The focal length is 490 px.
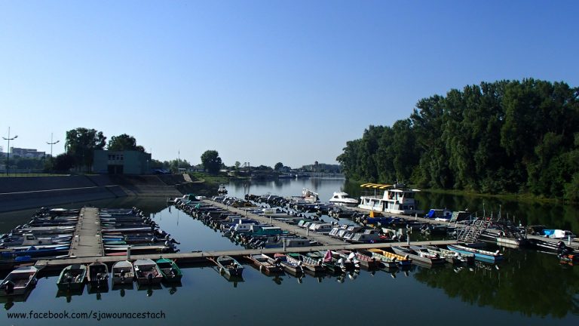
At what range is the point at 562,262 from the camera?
3512 cm

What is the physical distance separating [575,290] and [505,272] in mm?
4513

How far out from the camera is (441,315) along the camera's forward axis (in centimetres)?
2398

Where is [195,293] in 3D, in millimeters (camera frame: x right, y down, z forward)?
(-5119, 7093, 26453)

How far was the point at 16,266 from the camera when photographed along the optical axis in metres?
29.5

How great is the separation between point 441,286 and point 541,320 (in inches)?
252

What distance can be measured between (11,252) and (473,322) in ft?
95.9

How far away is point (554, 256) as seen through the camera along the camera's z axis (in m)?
37.5

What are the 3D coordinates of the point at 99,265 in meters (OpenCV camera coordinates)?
(-11.31, 6.09, 28.94)

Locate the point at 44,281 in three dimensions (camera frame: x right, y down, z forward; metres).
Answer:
(-14.22, 6.84, 28.11)

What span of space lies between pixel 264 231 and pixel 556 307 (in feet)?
81.3

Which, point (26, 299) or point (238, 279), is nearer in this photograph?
point (26, 299)

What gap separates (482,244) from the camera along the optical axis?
131 ft

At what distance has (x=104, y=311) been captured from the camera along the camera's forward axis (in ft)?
76.7

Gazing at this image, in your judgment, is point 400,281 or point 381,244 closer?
point 400,281

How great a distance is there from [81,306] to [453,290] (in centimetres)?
2052

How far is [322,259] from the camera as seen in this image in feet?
105

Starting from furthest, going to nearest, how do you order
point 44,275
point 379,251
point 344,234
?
1. point 344,234
2. point 379,251
3. point 44,275

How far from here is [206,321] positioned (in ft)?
72.9

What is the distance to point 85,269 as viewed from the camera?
28.4 m

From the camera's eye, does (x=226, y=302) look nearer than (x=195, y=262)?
Yes

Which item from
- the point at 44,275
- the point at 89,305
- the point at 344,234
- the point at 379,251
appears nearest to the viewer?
the point at 89,305

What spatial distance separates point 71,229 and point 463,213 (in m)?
42.3
